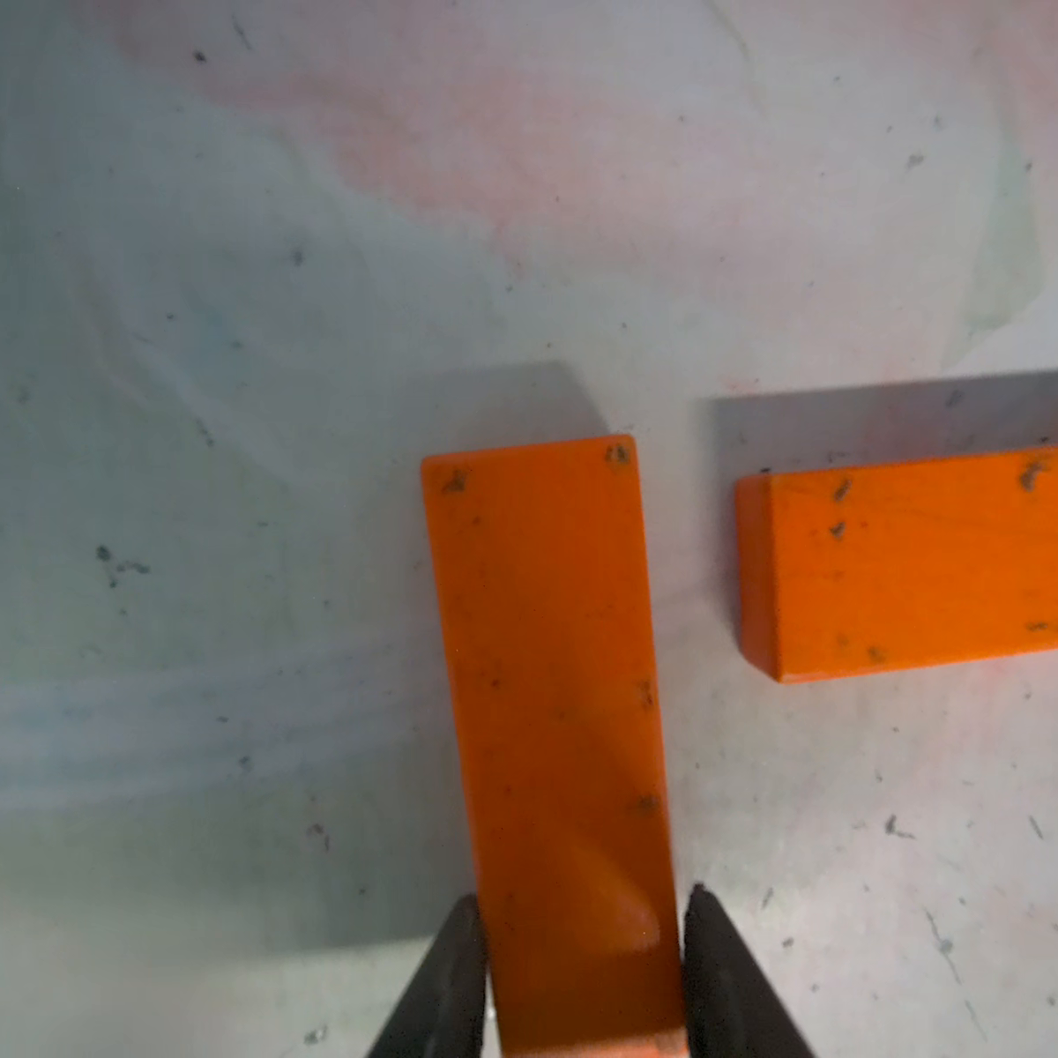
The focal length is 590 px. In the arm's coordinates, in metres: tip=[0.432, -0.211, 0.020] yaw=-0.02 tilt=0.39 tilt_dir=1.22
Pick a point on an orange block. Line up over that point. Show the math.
Orange block: at (970, 556)
Where the gripper would land: (585, 898)
Gap right in the image ≈ 0.055 m
Gap up in the image ≈ 0.051 m
Image right, in the arm's axes = (cos(yaw), sin(yaw)) = (cos(-0.02), sin(-0.02)) = (1.000, -0.020)
Image up, in the arm's axes = (-sin(yaw), cos(yaw)) = (0.020, 1.000)
Move = gap right × image right + gap up × image up = 0.055 × (1.000, -0.020) + 0.051 × (0.020, 1.000) = (0.056, 0.050) m
Goal = tip + move = (0.432, -0.211) + (0.056, 0.050) = (0.488, -0.161) m
Length of the move = √(0.056² + 0.050²) = 0.075 m
Lined up before the move (within 0.02 m)? 0.075 ≥ 0.02, so no
